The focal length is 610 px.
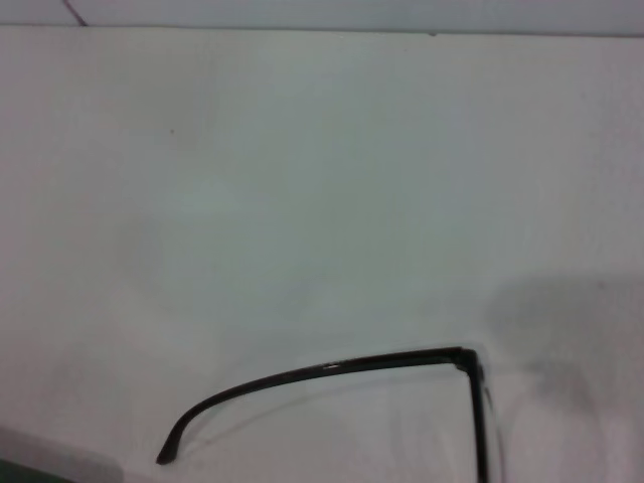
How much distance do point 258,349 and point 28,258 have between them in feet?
0.554

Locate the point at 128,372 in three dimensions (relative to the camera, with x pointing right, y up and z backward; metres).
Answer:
(-0.102, -0.066, -0.312)

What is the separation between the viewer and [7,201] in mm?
400

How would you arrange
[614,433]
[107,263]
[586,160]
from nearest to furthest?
[614,433], [586,160], [107,263]

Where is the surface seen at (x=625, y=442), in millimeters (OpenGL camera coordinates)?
(115, -77, -239)

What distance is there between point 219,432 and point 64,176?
0.207m

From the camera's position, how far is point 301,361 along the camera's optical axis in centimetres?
28.9

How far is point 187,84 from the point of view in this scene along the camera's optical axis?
0.391m

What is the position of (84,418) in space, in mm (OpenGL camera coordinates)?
(-122, -87, -307)

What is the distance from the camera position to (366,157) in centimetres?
33.3

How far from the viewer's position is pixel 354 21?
1.190 ft

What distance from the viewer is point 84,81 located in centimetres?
42.6

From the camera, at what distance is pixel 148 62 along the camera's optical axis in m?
0.410

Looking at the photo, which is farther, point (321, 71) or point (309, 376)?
point (321, 71)

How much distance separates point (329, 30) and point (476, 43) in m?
0.090

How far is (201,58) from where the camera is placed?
0.397 m

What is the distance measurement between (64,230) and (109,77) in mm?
116

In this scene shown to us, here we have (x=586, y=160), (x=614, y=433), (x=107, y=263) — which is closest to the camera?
(x=614, y=433)

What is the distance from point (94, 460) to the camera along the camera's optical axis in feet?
0.968

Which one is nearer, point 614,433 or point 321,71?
point 614,433

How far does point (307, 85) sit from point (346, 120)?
38 millimetres

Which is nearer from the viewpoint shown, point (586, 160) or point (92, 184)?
point (586, 160)

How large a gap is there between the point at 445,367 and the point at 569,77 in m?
0.167
